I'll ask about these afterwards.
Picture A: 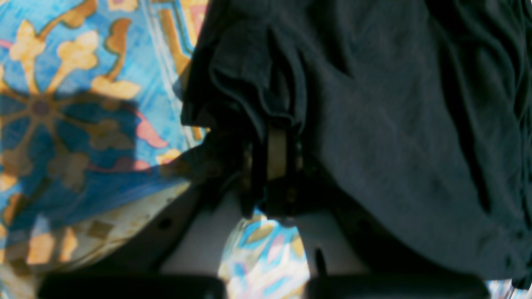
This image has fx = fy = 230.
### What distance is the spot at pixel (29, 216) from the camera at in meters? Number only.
0.08

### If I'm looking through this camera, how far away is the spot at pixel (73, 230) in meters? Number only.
0.09

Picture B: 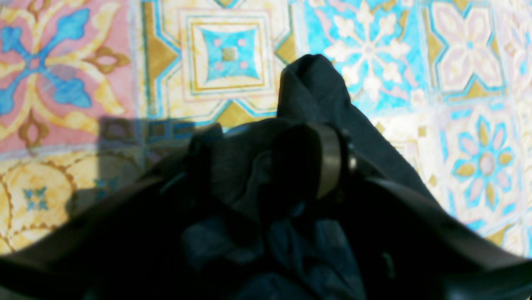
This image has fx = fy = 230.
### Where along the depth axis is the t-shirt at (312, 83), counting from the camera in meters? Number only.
0.13

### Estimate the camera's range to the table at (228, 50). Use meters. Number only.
0.12

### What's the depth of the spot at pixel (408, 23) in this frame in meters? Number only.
0.15

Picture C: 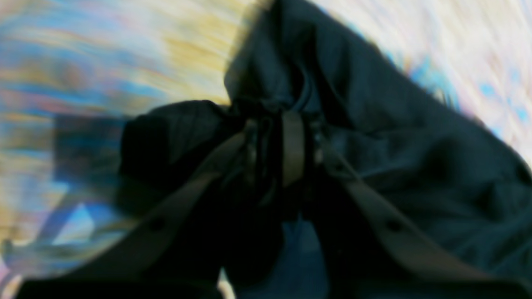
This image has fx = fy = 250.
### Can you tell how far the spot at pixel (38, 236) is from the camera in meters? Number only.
0.13

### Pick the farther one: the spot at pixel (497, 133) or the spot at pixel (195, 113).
spot at pixel (497, 133)

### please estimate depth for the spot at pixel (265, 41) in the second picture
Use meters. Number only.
0.13

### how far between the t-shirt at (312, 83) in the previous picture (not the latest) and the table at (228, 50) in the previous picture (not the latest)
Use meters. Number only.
0.05

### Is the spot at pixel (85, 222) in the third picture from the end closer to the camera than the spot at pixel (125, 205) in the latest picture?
Yes.

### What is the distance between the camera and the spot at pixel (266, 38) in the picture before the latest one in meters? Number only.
0.13

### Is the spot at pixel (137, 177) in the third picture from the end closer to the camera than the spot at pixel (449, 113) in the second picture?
Yes.

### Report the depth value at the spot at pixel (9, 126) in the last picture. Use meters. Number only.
0.13

